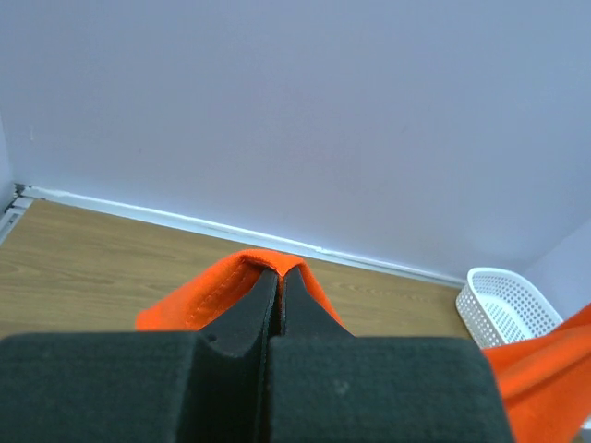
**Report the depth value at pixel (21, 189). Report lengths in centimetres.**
66.6 cm.

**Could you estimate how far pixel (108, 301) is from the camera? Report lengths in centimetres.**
Close to 56.1 cm.

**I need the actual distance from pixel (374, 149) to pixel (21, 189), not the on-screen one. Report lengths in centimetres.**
Straight line: 66.1 cm.

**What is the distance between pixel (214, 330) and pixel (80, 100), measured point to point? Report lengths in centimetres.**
They're about 63.6 cm apart.

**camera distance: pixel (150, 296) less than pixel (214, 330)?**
No

